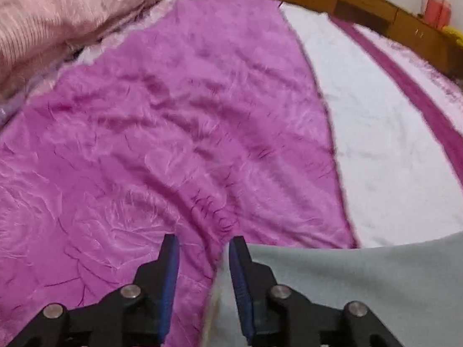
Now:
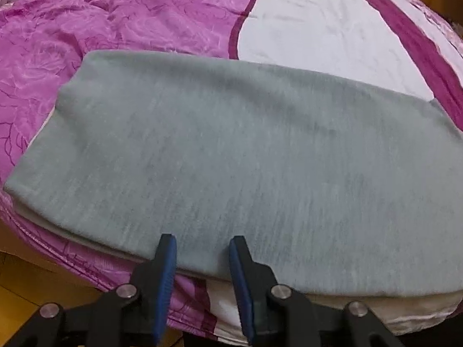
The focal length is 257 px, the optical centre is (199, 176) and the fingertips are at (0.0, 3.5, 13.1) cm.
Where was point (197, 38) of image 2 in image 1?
[318, 210]
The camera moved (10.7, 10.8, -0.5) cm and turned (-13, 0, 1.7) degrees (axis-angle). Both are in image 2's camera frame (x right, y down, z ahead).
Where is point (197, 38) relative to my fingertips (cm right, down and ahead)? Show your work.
In image 1: (318, 210)
Lens distortion: too large to triangulate
Estimated depth ≈ 21.3 cm
Right of the camera ≈ -0.2 cm
Down from the camera ≈ -12.8 cm
From the fingertips = (right, down, depth) - fingertips = (-0.2, -12.8, 21.3) - (0.0, 3.5, 13.1) = (-0.2, -16.3, 8.2) cm
Between the fingers? no
